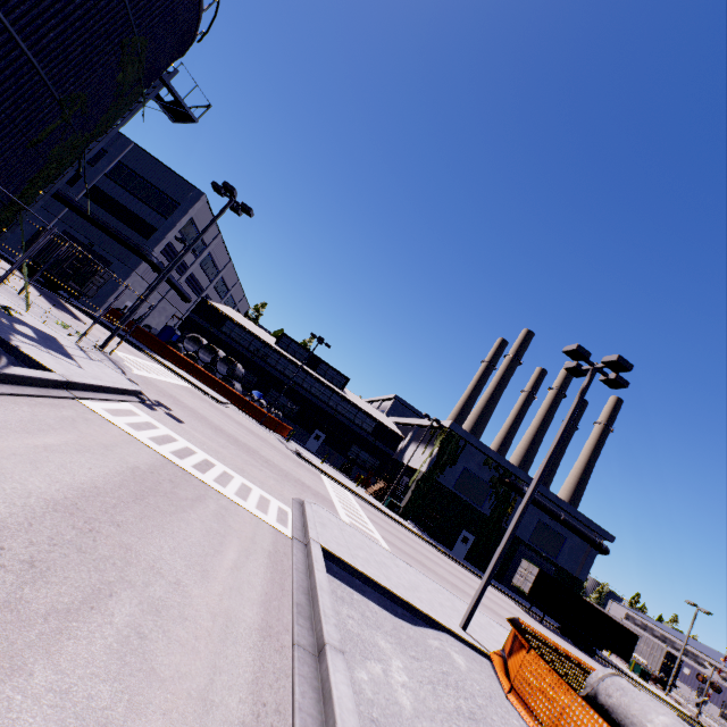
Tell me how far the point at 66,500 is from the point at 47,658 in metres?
2.67

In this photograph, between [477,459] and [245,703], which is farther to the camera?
[477,459]

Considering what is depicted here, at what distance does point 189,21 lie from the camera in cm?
1262

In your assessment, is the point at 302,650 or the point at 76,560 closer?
the point at 76,560

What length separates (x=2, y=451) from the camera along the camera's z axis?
520 centimetres

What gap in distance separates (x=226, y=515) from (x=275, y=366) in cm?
3677

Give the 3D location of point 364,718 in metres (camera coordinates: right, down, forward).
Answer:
(0.01, 5.02, 5.14)

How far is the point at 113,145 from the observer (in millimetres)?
34531

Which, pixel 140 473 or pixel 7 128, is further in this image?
pixel 7 128

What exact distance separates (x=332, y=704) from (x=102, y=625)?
270cm

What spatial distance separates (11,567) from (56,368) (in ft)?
25.3

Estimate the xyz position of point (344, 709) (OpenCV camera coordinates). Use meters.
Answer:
(-0.22, 4.01, 4.21)

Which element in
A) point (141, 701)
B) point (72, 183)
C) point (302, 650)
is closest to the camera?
point (141, 701)

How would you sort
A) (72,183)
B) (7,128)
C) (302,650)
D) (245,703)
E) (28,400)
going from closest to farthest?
(245,703), (302,650), (28,400), (7,128), (72,183)

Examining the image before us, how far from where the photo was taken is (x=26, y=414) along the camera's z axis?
22.1ft

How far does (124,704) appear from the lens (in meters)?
3.03

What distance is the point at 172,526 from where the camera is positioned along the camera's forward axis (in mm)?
6273

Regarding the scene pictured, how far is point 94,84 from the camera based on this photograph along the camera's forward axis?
1087cm

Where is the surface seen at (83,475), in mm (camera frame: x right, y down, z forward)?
(-4616, 1844, 5992)

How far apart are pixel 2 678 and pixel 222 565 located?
12.0 feet

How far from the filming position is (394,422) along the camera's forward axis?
56031 millimetres

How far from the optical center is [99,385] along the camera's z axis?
34.8 ft

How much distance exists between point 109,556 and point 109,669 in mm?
1689
